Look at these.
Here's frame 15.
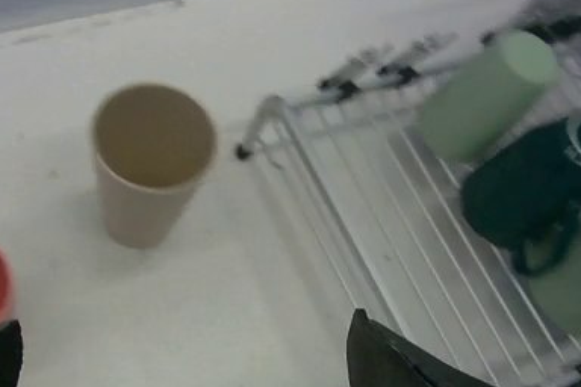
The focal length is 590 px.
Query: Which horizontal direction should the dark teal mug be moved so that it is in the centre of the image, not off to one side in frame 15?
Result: left
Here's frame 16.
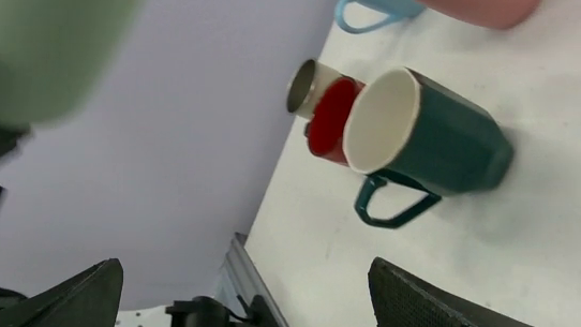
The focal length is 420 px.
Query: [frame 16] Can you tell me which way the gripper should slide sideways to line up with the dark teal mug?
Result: right
